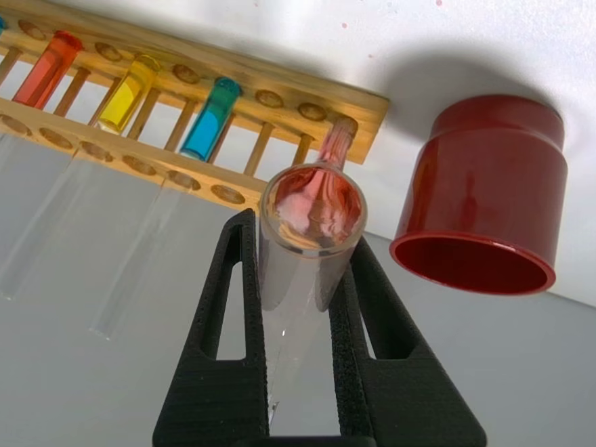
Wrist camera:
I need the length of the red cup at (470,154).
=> That's around 11.3 cm.
